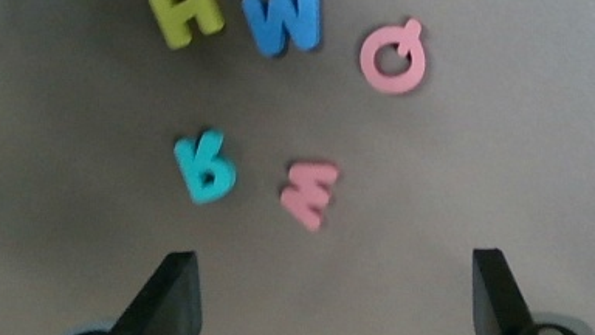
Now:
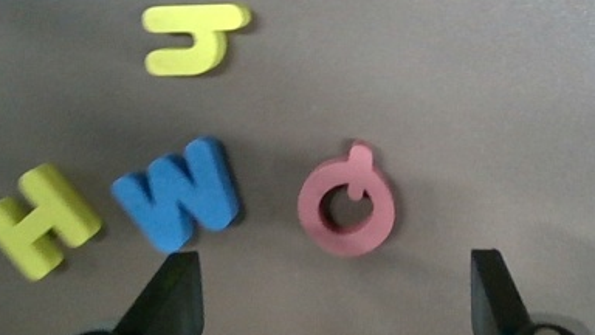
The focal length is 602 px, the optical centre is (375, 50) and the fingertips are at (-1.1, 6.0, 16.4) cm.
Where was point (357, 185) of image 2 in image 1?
[405, 46]
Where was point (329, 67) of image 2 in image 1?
out of view
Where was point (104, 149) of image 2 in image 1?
out of view
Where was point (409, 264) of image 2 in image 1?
[423, 111]
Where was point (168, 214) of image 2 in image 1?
[273, 29]
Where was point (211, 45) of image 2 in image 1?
out of view
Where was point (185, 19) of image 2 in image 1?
out of view
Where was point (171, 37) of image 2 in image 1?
out of view
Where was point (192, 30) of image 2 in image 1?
out of view
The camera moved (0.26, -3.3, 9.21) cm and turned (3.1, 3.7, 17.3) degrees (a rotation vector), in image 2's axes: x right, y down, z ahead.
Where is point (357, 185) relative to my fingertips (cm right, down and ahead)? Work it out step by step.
In image 1: (405, 46)
Lens distortion: small
Without the rotation = (405, 46) rotated by (-3.1, -3.7, -17.3) degrees = (369, 75)
Disparity in y = 75 - 185 = -110 px
Pixels from centre = 75 - 50 = 25 px
Depth = (focal length * move down - pixels from centre * move ahead) / disparity = (602 * (-3.3) - 25 * 9.21) / (-110) = (-1986.6 - 230.25) / (-110) = -2216.85 / (-110) = 20.2 cm
Right of the camera = (x - centre x) * depth / focal length = (357 - 375) * 20.2 / 602 = -0.6 cm
Down from the camera = (y - centre y) * depth / focal length = (185 - 50) * 20.2 / 602 = 4.5 cm
Offset = (right, down, depth) - fingertips = (-0.6, 4.5, 20.2) - (-1.1, 6.0, 16.4) = (0.5, -1.5, 3.8) cm
Would closing now pinch that exact spot? no
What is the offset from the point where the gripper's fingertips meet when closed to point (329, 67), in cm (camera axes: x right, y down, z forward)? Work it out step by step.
In image 1: out of view, so can't triangulate
Estimated depth: about 20.3 cm
Right of the camera = (x - centre x) * depth / focal length = (329 - 375) * 20.3 / 602 = -1.6 cm
Down from the camera = (y - centre y) * depth / focal length = (67 - 50) * 20.3 / 602 = 0.6 cm
Offset = (right, down, depth) - fingertips = (-1.6, 0.6, 20.3) - (-1.1, 6.0, 16.4) = (-0.5, -5.4, 3.9) cm
Would closing now pinch that exact spot? no
